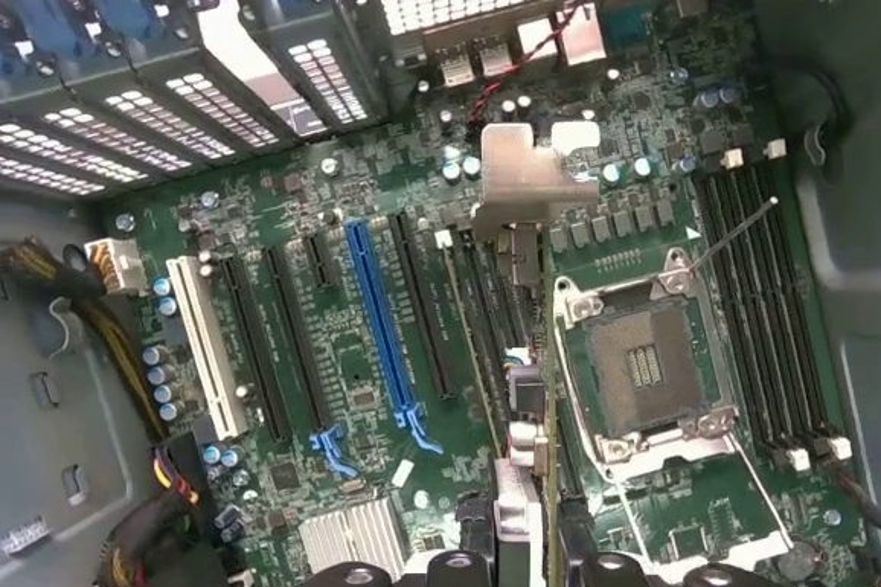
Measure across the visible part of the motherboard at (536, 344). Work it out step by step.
Actual span ≈ 31.8 cm
Edge pixels: (170, 422), (812, 287)
Span in the image = √((812 − 170)² + (422 − 287)²) = 656 px
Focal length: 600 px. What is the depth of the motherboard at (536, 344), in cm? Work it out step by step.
Distance = focal length × actual span / span in the image = 600 × 31.8 / 656 = 29.1 cm
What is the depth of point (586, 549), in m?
0.121
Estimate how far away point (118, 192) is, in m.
0.276
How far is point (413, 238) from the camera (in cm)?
28.2
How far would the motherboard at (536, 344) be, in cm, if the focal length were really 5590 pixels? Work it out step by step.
Distance = focal length × actual span / span in the image = 5590 × 31.8 / 656 = 271.0 cm
